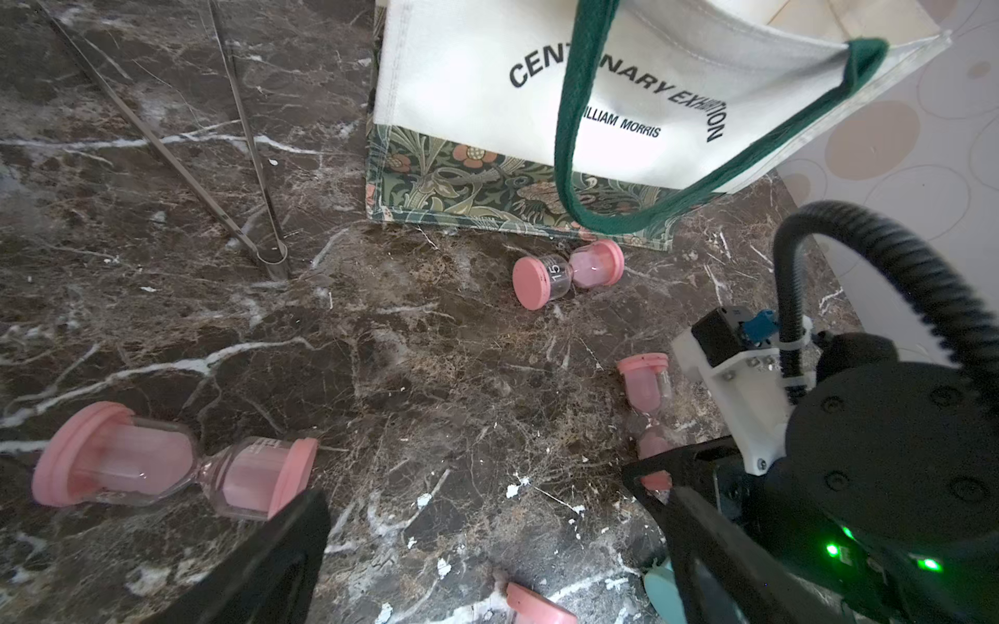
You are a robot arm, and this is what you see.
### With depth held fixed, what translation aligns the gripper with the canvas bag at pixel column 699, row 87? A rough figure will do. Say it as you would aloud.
Right: twelve centimetres / up: ten centimetres

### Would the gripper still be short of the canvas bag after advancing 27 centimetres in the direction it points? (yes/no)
No

